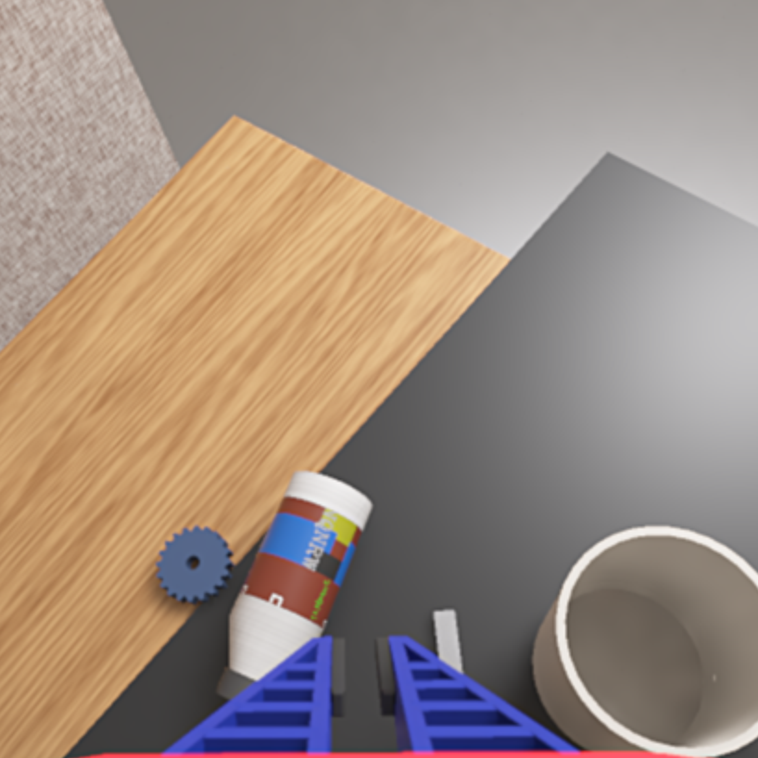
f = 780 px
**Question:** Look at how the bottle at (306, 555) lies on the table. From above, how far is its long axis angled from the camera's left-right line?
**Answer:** 69 deg

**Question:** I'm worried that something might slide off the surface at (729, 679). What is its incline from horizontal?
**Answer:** 90 deg

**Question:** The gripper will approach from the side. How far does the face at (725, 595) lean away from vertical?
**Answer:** 0 deg

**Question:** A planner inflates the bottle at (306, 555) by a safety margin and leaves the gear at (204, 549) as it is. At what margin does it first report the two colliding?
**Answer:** 2.0 centimeters

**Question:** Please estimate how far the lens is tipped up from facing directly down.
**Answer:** 27 deg

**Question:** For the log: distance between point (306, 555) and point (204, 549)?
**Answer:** 7.7 centimeters

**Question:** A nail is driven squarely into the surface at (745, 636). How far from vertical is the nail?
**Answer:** 90 deg

